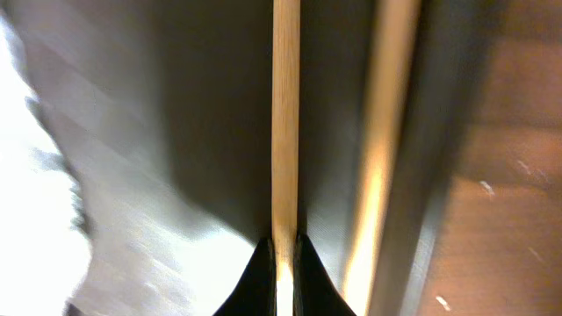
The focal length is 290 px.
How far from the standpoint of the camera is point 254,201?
9.2 cm

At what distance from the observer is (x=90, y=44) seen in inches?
2.85

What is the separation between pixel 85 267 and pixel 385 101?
113 millimetres

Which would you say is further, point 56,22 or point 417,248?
point 417,248

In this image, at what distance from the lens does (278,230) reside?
0.09m

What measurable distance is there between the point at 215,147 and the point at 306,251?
4.0cm

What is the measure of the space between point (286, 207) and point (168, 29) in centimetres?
6.0

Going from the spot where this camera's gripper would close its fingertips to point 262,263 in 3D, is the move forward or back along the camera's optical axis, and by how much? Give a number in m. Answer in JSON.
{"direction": "back", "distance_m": 0.022}

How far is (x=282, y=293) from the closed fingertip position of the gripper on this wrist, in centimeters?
1.1

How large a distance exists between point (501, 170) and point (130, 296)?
13.8 cm

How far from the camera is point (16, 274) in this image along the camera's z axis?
0.09 metres

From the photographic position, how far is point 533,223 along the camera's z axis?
0.10m

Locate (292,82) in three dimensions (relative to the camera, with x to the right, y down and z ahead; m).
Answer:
(0.004, -0.020, 0.078)

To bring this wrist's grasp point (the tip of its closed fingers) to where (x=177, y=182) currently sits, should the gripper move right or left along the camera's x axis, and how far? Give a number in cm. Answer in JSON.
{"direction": "left", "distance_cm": 3.1}

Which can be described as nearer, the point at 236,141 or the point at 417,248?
the point at 236,141

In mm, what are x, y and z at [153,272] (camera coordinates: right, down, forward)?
(-44, 41, 101)

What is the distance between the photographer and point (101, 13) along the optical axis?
2.75 inches

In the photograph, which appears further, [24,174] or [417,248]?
[417,248]

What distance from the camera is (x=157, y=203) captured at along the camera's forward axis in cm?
9.0

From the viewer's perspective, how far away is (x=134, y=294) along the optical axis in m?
0.10

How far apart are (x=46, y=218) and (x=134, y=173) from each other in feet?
0.09

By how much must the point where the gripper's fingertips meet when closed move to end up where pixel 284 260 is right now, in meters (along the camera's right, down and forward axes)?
(0.002, 0.000, 0.000)

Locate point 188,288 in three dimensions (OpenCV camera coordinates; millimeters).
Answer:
(-33, 48, 104)

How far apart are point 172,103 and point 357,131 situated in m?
0.05

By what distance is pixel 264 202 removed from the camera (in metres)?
0.09
